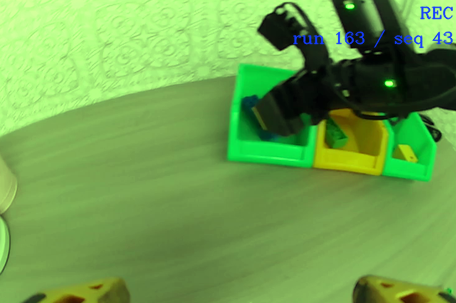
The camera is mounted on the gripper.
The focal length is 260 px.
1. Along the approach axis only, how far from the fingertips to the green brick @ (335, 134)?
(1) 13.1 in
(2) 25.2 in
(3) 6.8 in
1
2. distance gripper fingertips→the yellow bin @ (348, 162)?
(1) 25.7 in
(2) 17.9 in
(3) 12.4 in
3
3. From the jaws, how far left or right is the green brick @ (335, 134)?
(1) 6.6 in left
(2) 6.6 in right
2
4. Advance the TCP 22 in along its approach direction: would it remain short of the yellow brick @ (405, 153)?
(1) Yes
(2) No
2
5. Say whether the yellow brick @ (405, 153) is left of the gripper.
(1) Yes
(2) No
2
